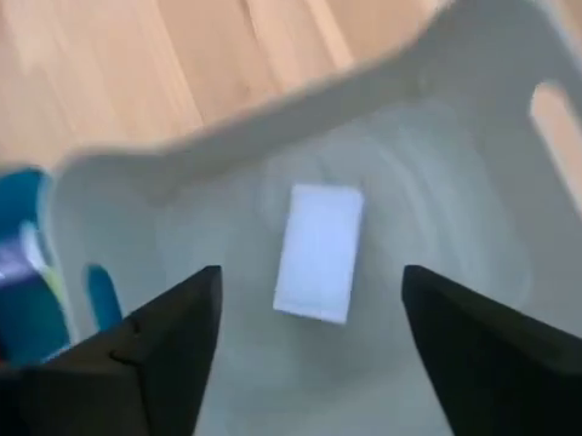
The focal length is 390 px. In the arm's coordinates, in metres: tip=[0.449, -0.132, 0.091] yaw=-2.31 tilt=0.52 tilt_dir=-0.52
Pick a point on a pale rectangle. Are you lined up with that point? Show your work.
Pale rectangle: pixel (318, 252)
Where the gripper would land: (324, 277)
Offset right in the image ≈ -0.003 m
Offset up in the image ≈ 0.014 m
Image right, in the arm's axes = (cos(yaw), sin(yaw)) = (cos(-2.31), sin(-2.31)) = (-0.674, -0.739)
Image up, in the arm's axes = (-sin(yaw), cos(yaw)) = (0.739, -0.674)
Move = offset right · image right + offset up · image up = -0.003 · (-0.674, -0.739) + 0.014 · (0.739, -0.674) = (0.012, -0.007) m
Target = tip + move = (0.449, -0.132) + (0.012, -0.007) = (0.461, -0.139) m
Length of the move = √(0.012² + (-0.007)²) = 0.014 m
Lined up (within 0.02 m)? 0.014 < 0.02, so yes
